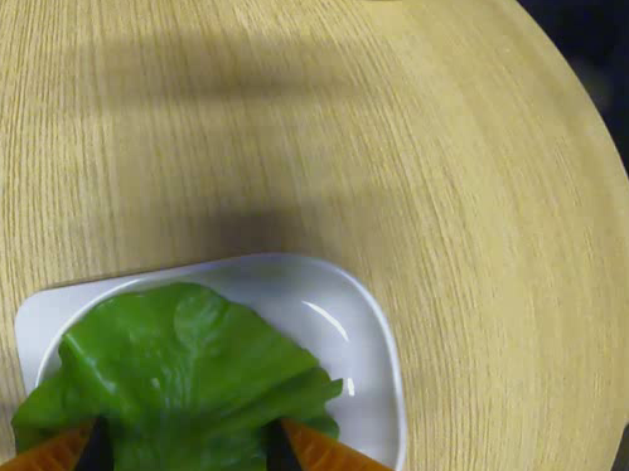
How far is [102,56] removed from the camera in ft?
0.56

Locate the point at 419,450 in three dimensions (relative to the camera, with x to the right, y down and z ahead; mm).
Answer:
(57, 111, 167)

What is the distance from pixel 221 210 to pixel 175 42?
11.0 centimetres

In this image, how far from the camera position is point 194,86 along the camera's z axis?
0.589 feet

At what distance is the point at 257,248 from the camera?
0.546ft

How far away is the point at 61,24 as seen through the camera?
170 millimetres

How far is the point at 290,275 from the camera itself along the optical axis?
164 millimetres

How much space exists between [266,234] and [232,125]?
0.06 meters

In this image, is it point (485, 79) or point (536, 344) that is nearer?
point (536, 344)

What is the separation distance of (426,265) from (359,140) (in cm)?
7.3

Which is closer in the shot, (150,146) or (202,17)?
(150,146)

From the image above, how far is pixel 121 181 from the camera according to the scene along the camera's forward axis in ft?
0.52

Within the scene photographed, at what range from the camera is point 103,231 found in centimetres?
14.9

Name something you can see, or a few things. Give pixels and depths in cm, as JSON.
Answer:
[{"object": "white tray", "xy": [343, 321], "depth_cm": 16.7}, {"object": "broad green lettuce leaf", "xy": [180, 374], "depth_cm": 13.1}]

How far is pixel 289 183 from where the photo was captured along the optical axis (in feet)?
0.59

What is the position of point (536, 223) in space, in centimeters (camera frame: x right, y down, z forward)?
(13.5, -1.0, 22.2)

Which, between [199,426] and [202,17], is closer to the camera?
[199,426]

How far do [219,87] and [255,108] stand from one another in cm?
2.1
